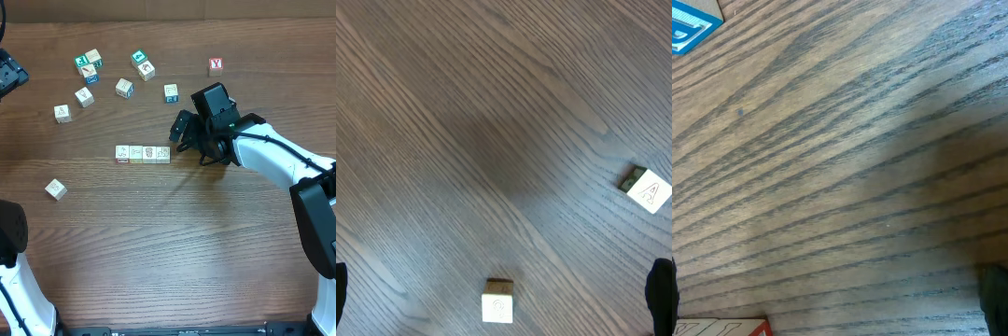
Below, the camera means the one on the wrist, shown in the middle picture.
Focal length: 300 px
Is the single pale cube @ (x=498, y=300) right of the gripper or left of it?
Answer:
Should be right.
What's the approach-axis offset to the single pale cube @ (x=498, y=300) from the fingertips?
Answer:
About 14.3 centimeters along the axis.
